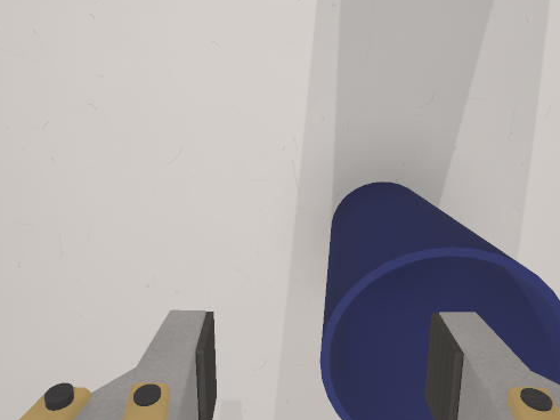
The cup is on the left or the right of the end effector?
=> Right.
The point at 141,159 is on the left or the right of the end effector?
=> Left.
The point at 201,93 is on the left or the right of the end effector?
=> Left.
The point at 84,169 is on the left or the right of the end effector?
=> Left.
How far from the camera would you say the cup is?
=> 23.4 cm.
Along the gripper's own up/down axis, how far is the point at 141,159 from the gripper's pointing line?
=> 1.1 cm up.
